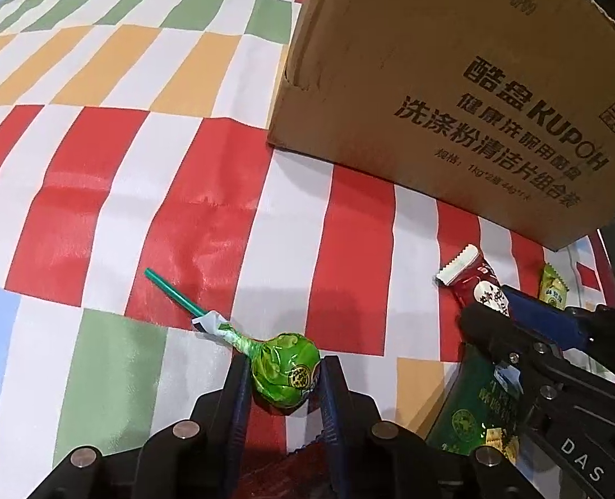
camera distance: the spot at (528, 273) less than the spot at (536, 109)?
no
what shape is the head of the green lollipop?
it's round, like a little ball.
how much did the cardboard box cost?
i can't tell what the box cost from the photo.
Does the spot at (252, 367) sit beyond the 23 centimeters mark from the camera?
no
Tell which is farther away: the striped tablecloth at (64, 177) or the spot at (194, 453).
the striped tablecloth at (64, 177)
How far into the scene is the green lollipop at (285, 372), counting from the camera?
10.4 centimeters
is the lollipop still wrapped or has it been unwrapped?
still wrapped
